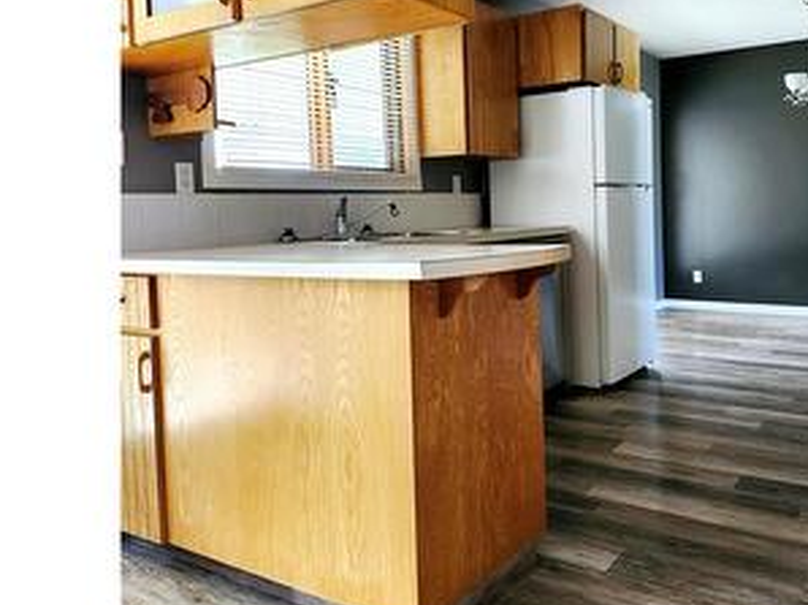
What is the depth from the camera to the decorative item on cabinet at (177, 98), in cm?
221.3
